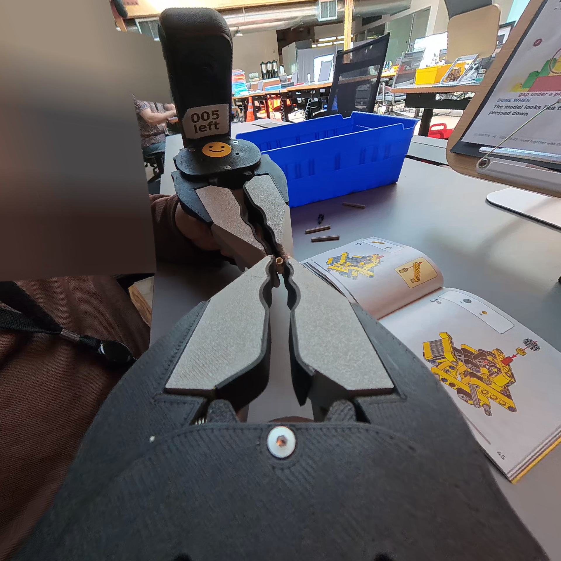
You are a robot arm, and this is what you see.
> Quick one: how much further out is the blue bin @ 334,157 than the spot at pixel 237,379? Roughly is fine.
roughly 0.32m
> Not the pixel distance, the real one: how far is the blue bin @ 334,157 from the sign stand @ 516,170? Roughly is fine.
roughly 0.23m
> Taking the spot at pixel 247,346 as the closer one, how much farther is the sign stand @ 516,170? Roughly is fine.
roughly 0.18m
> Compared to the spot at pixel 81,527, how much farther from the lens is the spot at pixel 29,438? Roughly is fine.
roughly 0.13m
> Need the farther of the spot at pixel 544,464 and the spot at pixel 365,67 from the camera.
the spot at pixel 365,67
